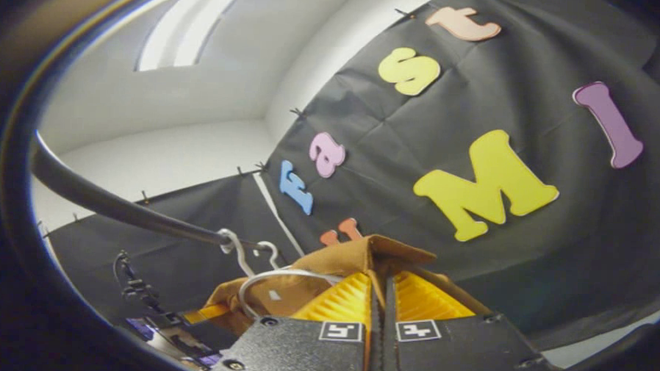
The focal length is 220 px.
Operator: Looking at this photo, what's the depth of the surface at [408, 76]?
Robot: 607 mm or so.
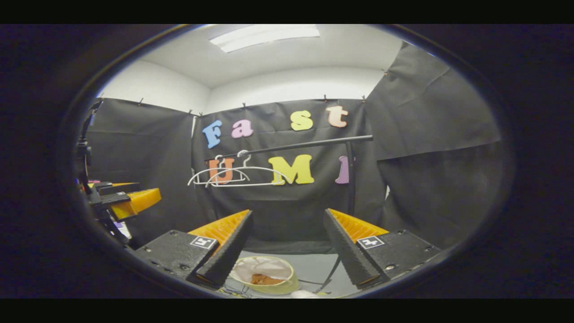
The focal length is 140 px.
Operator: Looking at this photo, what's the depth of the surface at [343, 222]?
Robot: 116 mm or so.
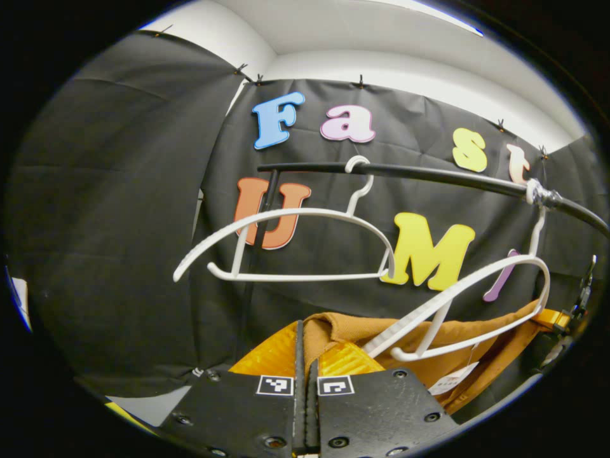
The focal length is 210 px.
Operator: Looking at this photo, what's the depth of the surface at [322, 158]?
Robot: 731 mm or so.
